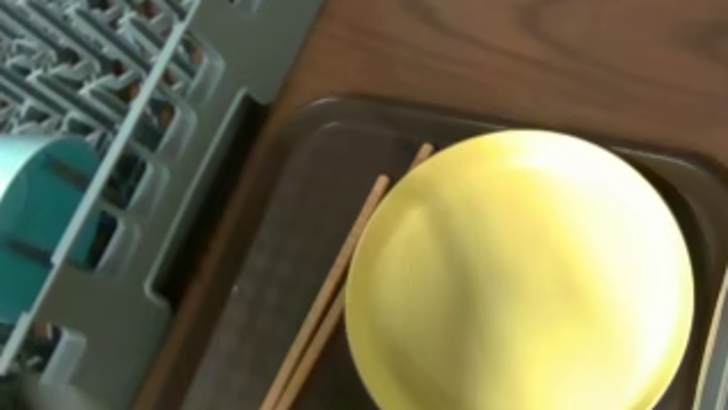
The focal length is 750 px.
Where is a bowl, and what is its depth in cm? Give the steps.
Pixel: (523, 266)
Edges: (346, 302), (692, 302)
Size in pixels = 692 - 346 = 346 px
Real size ≈ 18.4 cm
Depth = focal length × real size / size in pixels = 750 × 18.4 / 346 = 39.9 cm
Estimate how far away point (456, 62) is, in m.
0.491
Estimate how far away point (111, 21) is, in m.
0.613
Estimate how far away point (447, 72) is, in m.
0.490
